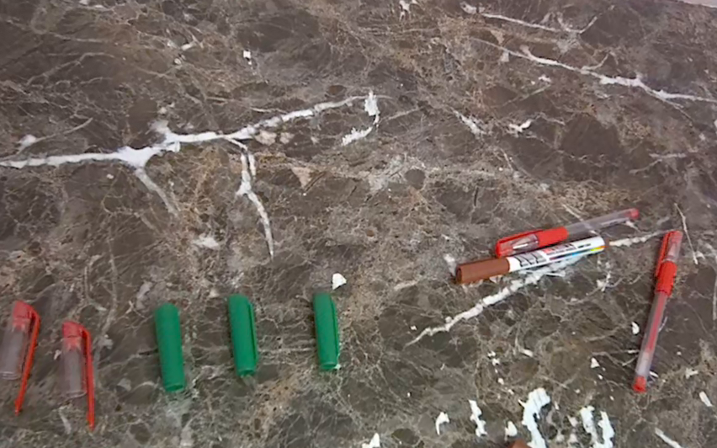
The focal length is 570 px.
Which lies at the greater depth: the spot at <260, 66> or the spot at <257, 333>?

the spot at <260, 66>

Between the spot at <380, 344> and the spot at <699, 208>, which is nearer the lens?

the spot at <380, 344>

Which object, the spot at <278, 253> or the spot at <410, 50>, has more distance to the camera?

the spot at <410, 50>

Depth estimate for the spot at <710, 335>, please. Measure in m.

0.435 m

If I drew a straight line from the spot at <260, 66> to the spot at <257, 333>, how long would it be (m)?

0.189 m

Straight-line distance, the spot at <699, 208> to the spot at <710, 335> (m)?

0.120 m

